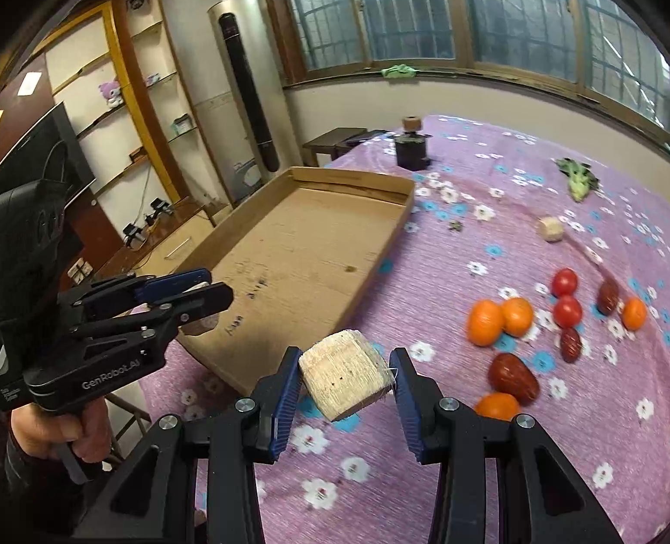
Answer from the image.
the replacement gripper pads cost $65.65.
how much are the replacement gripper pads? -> they cost $65.65.
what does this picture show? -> a black gripper holding a pale chunk over a table with a purple floral cloth, a cardboard box and some small fruit and veg.
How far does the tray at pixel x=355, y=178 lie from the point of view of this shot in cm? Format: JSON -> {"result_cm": 35.8}
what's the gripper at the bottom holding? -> a pale, rough beige chunk
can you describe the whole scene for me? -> a table with a purple flowery cloth has an open cardboard box on it, along with small red and orange round items, some brown date-like ones and a piece of broccoli. a black gripper is in the foreground, with another gripper and a person's hand on the left. behind the table are curved windows, shelves and a dark screen.
